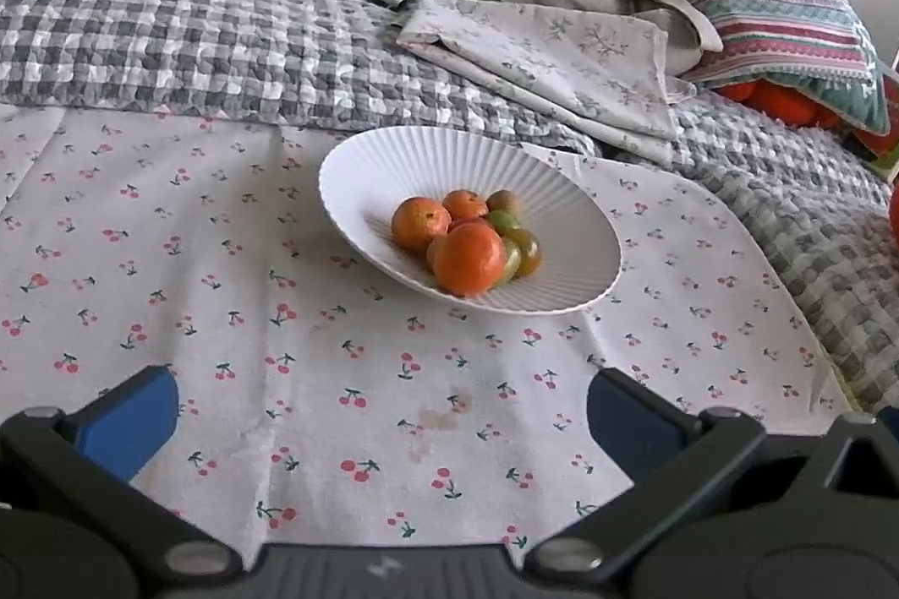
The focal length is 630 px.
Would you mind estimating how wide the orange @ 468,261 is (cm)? 4.1 centimetres
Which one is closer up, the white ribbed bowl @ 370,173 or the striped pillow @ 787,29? the white ribbed bowl
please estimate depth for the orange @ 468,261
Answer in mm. 347 millimetres
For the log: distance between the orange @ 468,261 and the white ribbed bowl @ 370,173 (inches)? 5.2 inches
